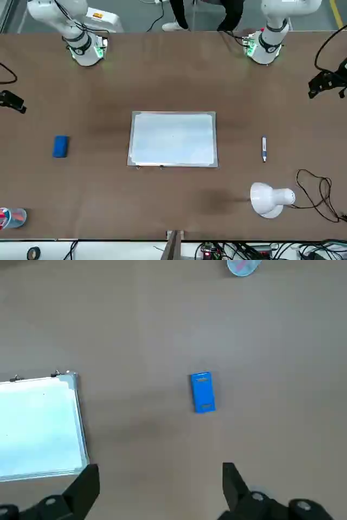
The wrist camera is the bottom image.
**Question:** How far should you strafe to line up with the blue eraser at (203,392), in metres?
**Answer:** Probably 0.088m right.

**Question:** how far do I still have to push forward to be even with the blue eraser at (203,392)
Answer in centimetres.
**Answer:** 41.5cm ahead.

